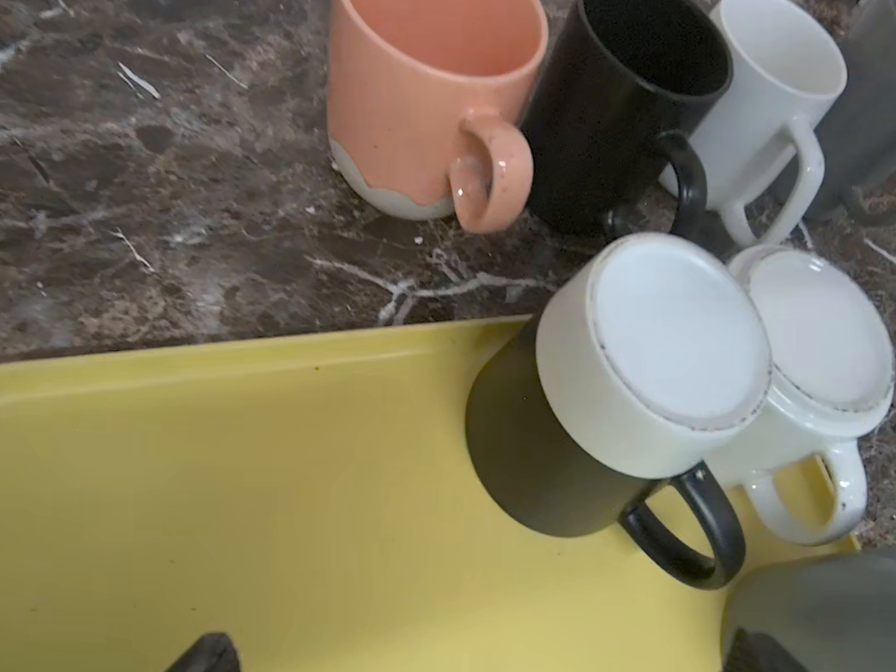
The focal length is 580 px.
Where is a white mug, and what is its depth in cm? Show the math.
Pixel: (826, 330)
Edges: (786, 540), (820, 259)
Span in the image = sqrt((820 - 786)^2 + (540 - 259)^2) = 283 px
Real span: about 11.5 cm
Depth = focal length * real span / span in the image = 580 * 11.5 / 283 = 23.6 cm
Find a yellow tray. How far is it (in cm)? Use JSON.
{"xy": [105, 505], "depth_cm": 20.5}
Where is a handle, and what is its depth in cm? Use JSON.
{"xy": [505, 190], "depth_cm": 22.7}
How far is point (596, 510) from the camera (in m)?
0.223
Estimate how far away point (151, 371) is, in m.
0.226
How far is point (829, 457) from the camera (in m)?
0.226
